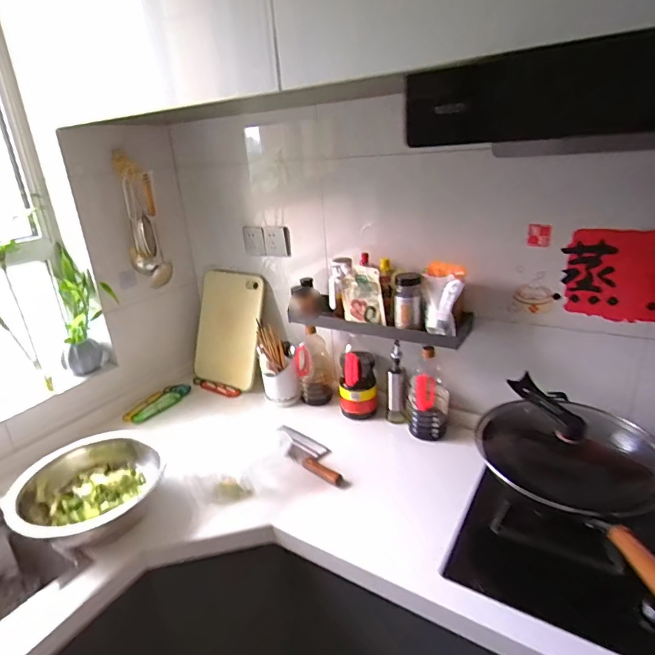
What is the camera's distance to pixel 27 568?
3.616 feet

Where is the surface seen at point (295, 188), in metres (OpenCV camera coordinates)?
(-0.150, -0.655, 2.104)

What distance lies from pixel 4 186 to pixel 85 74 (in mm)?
390

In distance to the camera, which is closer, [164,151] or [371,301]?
[371,301]

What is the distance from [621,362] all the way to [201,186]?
1.414 m

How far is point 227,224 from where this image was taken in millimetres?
1792

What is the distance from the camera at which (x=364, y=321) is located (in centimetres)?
116.5

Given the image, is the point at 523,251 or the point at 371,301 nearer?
the point at 523,251

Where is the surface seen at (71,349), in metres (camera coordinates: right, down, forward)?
(-0.763, 0.065, 1.331)

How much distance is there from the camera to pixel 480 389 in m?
1.261

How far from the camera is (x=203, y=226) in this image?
170.1 centimetres

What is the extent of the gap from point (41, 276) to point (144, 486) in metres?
0.720

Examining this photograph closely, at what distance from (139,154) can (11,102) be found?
338 millimetres

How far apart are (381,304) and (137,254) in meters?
0.774

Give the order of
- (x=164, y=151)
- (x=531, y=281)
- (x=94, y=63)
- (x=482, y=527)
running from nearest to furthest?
(x=482, y=527) < (x=531, y=281) < (x=94, y=63) < (x=164, y=151)

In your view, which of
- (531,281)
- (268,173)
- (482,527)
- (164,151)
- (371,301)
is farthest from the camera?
(268,173)

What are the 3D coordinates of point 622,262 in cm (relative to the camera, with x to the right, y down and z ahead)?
(57.6, -12.8, 87.2)

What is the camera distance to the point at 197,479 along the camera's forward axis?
104.4cm

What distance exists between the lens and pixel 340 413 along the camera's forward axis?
1.329 metres

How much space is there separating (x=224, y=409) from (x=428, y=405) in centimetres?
66.3

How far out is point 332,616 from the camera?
0.945m

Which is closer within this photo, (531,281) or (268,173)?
(531,281)

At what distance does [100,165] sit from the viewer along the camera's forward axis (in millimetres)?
1339
